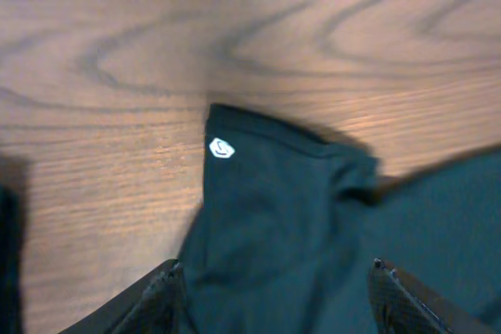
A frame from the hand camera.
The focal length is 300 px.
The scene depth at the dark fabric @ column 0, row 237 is 22.1 cm.
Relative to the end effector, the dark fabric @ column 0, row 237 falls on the left.
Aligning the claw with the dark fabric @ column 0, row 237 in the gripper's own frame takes 20.5 cm to the left and 7.2 cm down.
